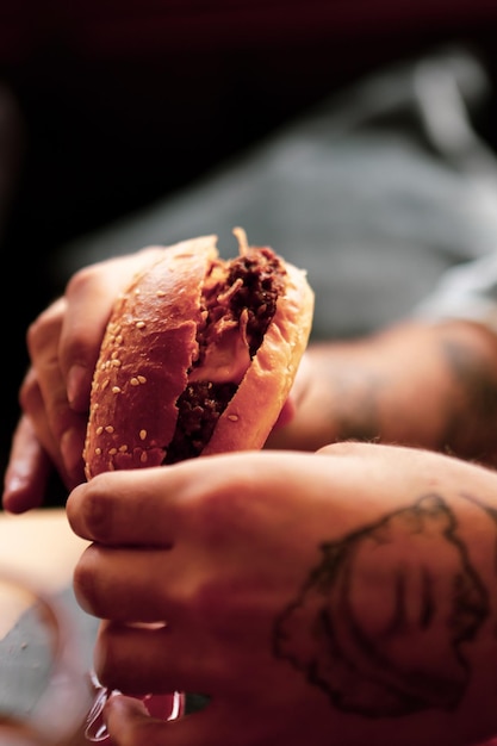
Between point (x=352, y=567) and the crusty bread roll at (x=198, y=355), the distance is 9.7 centimeters.
The photo places the ground beef filling at a depth of 39.7 centimeters.
Between the crusty bread roll and point (x=352, y=567), the greater distance from the camera belongs to the crusty bread roll.
Point (x=167, y=305) and point (x=385, y=498) differ in depth, and the closer of them is point (x=385, y=498).
Measured from the camera, point (x=213, y=527) is 32.4 centimeters away.
The segment joining point (x=167, y=305) and the ground beef filling at (x=219, y=305) has a length of 1.8 centimeters.
Measured point to point, point (x=385, y=498) and point (x=213, y=527) are 5.0 centimeters apart.
